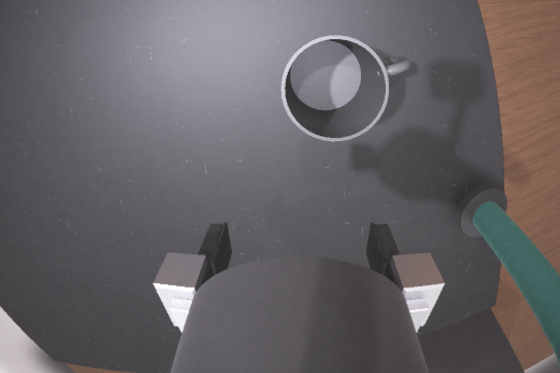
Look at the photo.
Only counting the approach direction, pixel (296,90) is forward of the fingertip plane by 8.9 inches.
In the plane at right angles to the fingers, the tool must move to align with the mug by 1.8 inches to the right and 1.2 inches up.
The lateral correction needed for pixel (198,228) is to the left.
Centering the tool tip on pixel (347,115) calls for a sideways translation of 2.0 inches to the right.
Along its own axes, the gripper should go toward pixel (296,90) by 0.1 inches to the left and 1.1 inches up.
